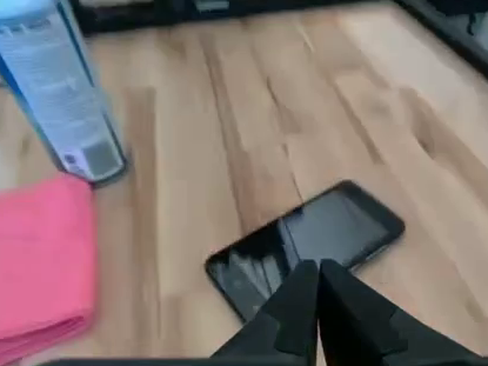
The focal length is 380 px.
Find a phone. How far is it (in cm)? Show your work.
Position in the image: (341, 227)
Endpoints: (223, 295), (382, 205)
Apparent span = sqrt((382 - 223)^2 + (295 - 205)^2) = 183 px
Physical span ≈ 15.2 cm
Depth = focal length * physical span / apparent span = 380 * 15.2 / 183 = 31.6 cm
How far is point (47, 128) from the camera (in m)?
0.308
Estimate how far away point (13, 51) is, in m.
0.266
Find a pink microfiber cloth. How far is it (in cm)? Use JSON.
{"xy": [1, 246], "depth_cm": 30.2}
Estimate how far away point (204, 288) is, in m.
0.283
